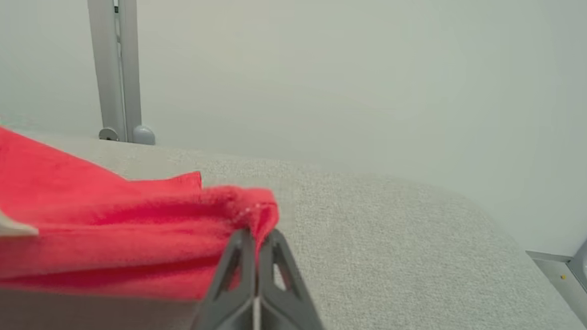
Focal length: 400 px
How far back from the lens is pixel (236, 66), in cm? Approximately 68.5 cm.
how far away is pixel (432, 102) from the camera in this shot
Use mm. Depth: 728 mm.
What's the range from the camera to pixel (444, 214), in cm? Estimated at 40.5 cm.
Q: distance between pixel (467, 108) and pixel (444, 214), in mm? About 390 mm apart.
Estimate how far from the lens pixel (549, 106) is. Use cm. Depth: 73.9 cm.
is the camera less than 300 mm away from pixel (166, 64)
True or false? False.
